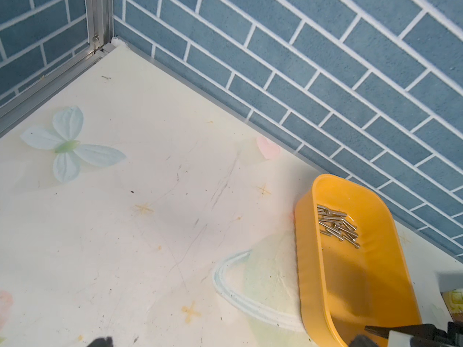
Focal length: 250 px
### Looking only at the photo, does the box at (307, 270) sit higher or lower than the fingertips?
higher

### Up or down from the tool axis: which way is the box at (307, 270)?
down

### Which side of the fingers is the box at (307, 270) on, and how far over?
right 10.9 cm

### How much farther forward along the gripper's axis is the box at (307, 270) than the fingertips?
20.2 cm

